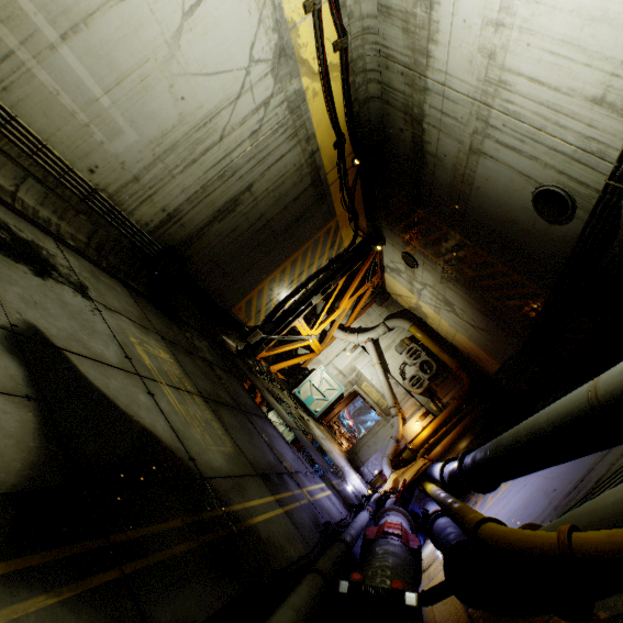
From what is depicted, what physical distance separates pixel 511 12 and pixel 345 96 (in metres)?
3.78

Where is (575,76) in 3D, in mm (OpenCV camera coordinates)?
(3795, -3357, 5119)

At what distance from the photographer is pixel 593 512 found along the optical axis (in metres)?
2.30

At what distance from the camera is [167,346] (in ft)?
20.0

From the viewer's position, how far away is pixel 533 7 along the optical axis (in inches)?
196

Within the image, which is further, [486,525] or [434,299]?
[434,299]

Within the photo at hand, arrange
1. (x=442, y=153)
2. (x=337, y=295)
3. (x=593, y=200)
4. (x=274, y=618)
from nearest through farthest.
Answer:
(x=274, y=618) < (x=593, y=200) < (x=442, y=153) < (x=337, y=295)

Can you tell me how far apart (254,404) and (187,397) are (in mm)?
3384

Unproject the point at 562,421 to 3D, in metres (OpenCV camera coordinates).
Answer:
(2.18, 0.97, 2.98)

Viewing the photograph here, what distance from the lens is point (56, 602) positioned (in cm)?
156

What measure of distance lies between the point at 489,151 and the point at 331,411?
1314 cm

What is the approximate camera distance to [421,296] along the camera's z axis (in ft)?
49.9

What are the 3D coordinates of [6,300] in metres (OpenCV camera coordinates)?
(-2.68, -0.08, 3.15)

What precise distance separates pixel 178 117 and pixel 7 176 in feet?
8.92

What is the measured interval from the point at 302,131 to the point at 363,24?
2277 millimetres

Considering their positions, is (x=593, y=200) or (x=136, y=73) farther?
(x=593, y=200)

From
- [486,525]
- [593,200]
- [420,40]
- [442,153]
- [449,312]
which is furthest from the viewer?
[449,312]

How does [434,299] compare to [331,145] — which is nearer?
[331,145]

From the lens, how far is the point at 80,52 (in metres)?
4.95

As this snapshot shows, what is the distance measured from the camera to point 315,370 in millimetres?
16765

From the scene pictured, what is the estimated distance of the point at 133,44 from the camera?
526 centimetres

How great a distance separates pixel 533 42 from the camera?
5.25 metres

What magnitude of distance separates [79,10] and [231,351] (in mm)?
8534
